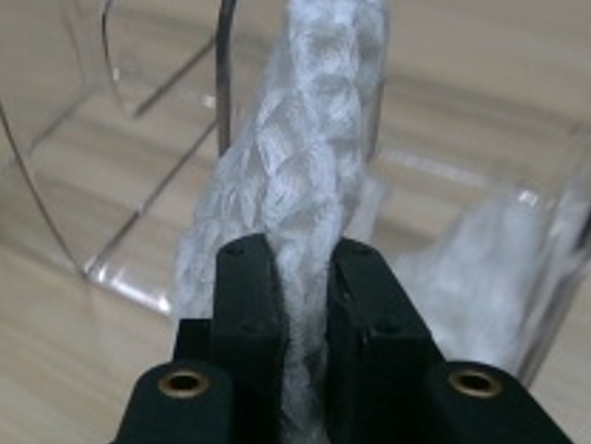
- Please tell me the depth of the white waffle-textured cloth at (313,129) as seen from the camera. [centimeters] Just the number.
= 10.8
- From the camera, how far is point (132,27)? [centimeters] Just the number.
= 37.2
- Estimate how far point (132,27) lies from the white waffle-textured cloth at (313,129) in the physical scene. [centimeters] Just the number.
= 30.1
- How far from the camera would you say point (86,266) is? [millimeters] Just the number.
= 255
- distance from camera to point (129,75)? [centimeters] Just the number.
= 34.0
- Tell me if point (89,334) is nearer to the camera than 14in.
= yep
